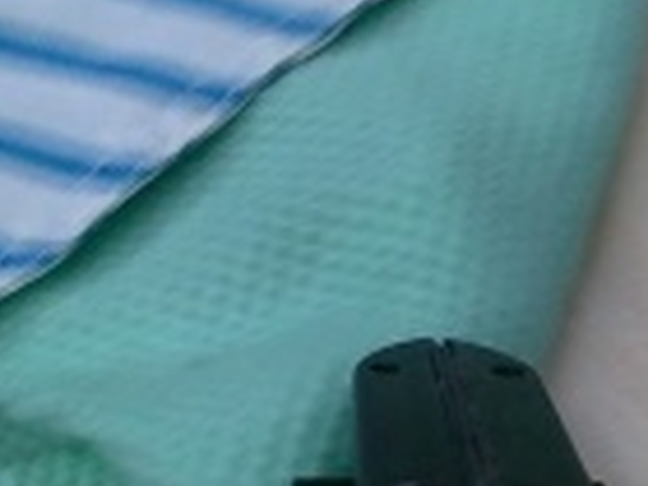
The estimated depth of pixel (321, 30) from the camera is 148 mm.
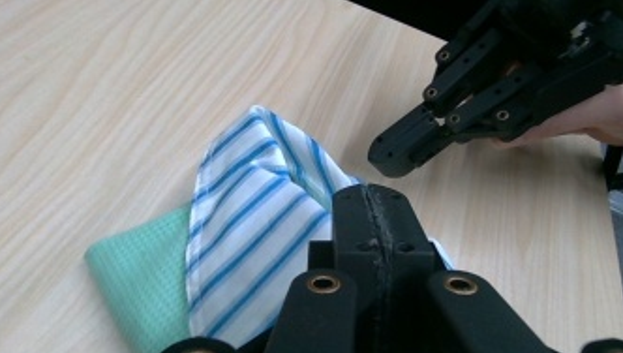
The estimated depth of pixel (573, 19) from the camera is 159 mm.
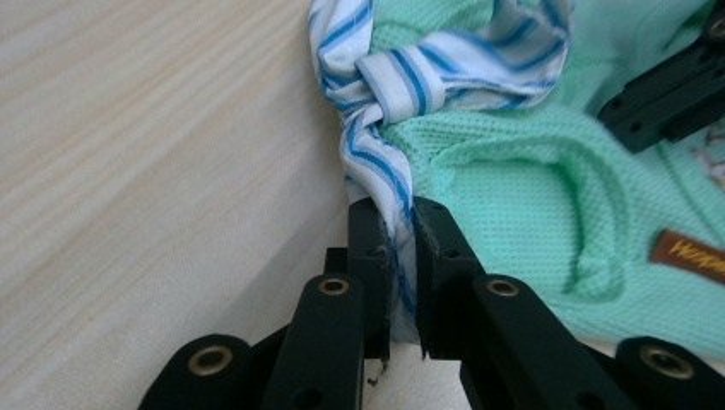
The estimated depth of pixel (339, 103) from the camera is 115 mm.
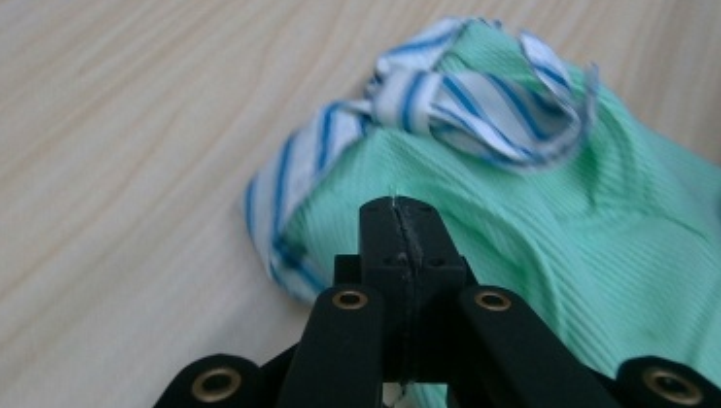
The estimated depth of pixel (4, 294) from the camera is 133 mm.
